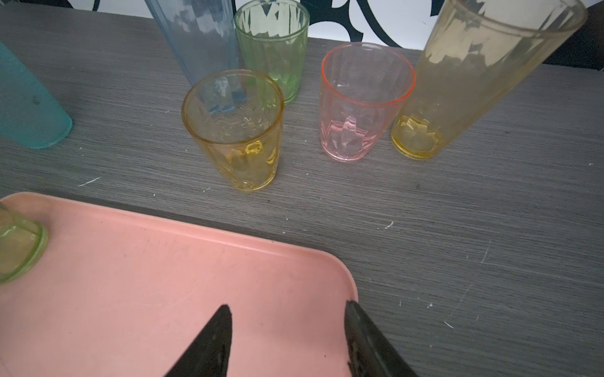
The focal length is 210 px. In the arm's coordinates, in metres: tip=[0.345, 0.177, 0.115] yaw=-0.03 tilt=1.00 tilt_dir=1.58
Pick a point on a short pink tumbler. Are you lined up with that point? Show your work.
Short pink tumbler: at (351, 119)
Spot straight below the gripper: (293, 315)
Error right in the picture ≈ 0.057 m
Error up in the picture ≈ 0.147 m
Picture right, in the arm's axes = (cos(yaw), sin(yaw)) = (cos(-0.03), sin(-0.03)) = (1.000, -0.030)
Picture up, in the arm's axes = (-sin(yaw), cos(yaw)) = (0.030, 1.000)
Move = error right · picture right + error up · picture up = 0.057 · (1.000, -0.030) + 0.147 · (0.030, 1.000) = (0.061, 0.145) m
Target = tip + move = (0.345, 0.177) + (0.061, 0.145) = (0.406, 0.322) m
Distance to move = √(0.061² + 0.145²) = 0.157 m
Lined up (within 0.02 m)? 0.157 ≥ 0.02, so no
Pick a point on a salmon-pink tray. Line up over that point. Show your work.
Salmon-pink tray: at (126, 286)
Spot straight below the gripper: (293, 315)
Error right in the picture ≈ -0.154 m
Error up in the picture ≈ 0.023 m
Picture right, in the arm's axes = (cos(yaw), sin(yaw)) = (cos(-0.03), sin(-0.03)) = (1.000, -0.030)
Picture up, in the arm's axes = (-sin(yaw), cos(yaw)) = (0.030, 1.000)
Move = error right · picture right + error up · picture up = -0.154 · (1.000, -0.030) + 0.023 · (0.030, 1.000) = (-0.153, 0.028) m
Target = tip + move = (0.345, 0.177) + (-0.153, 0.028) = (0.192, 0.205) m
Distance to move = √((-0.153)² + 0.028²) = 0.156 m
Lined up before the move (within 0.02 m)? 0.156 ≥ 0.02, so no
